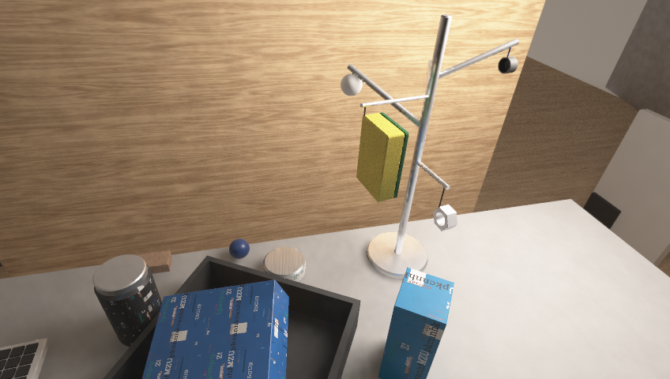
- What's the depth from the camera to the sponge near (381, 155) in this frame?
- 49.1 cm.
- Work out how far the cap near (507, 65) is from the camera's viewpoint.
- 59.7 cm.
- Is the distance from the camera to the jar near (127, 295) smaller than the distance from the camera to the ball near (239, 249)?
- Yes.
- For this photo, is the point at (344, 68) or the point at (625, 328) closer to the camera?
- The point at (625, 328).
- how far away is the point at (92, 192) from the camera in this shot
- 104.9 cm.
